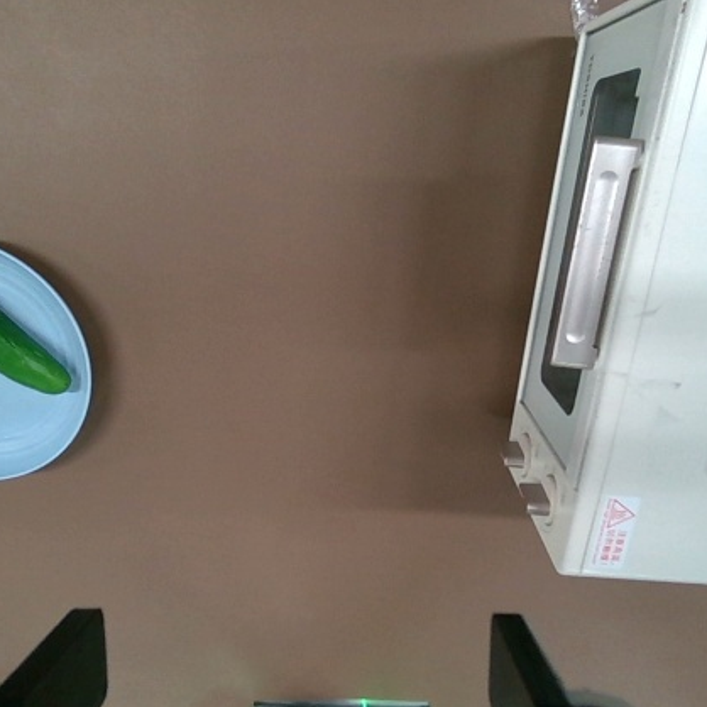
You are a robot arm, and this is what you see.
Determine the left-right offset of the silver metal bar handle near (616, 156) from the fingertips. -> right by 155mm
The silver metal bar handle: does the gripper go up or down in its camera picture to point straight at it? -> up
How far is it, along the gripper's heading, from the fingertips to the silver metal bar handle? -> 226mm
